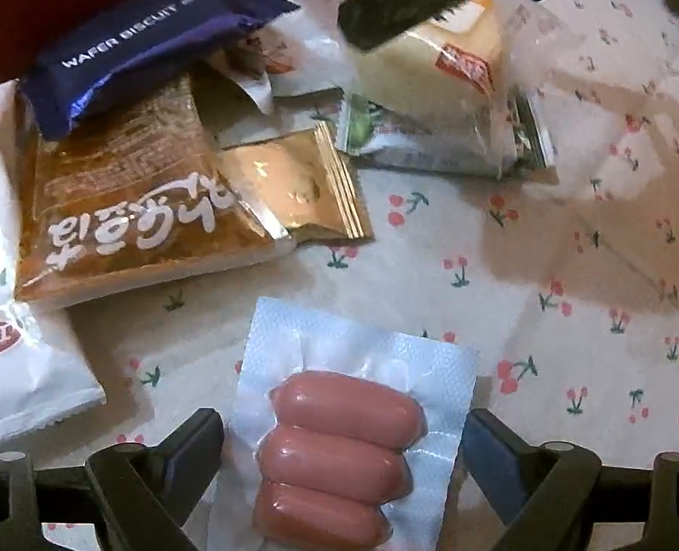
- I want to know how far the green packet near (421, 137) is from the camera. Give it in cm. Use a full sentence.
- The estimated depth of the green packet near (421, 137) from the camera is 19.9 cm.
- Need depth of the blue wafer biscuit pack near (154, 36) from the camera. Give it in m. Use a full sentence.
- In camera coordinates, the blue wafer biscuit pack near (154, 36) has a depth of 0.175 m.
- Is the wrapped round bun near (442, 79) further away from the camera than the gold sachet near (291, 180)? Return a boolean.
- false
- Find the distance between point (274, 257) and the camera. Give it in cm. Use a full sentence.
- From where the picture was taken, point (274, 257) is about 17.6 cm away.
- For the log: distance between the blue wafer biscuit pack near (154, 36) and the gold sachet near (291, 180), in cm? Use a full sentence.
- A straight line from the blue wafer biscuit pack near (154, 36) to the gold sachet near (291, 180) would be 7.5 cm long.
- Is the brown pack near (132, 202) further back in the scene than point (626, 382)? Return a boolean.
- false
